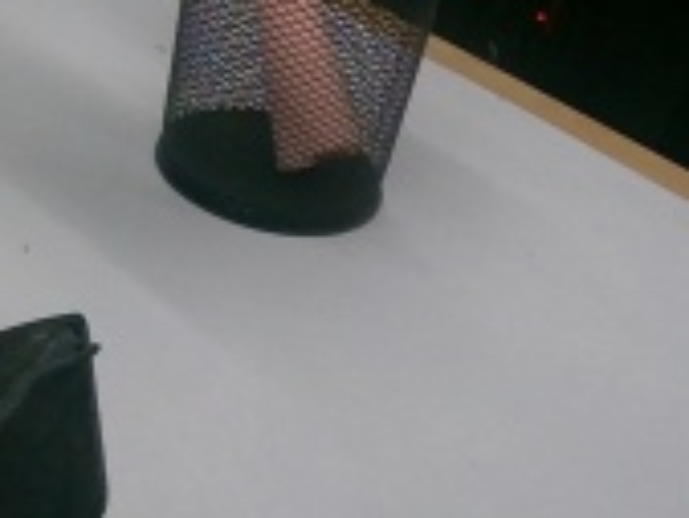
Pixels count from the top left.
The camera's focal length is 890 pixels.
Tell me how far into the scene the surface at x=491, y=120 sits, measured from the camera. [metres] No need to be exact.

0.44 metres

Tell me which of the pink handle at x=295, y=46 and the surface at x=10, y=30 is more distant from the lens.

The surface at x=10, y=30

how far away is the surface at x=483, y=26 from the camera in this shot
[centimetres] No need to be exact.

186 centimetres

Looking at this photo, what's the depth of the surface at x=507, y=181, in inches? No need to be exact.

15 inches

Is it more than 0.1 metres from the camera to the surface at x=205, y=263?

Yep

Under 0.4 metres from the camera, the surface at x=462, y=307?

Yep

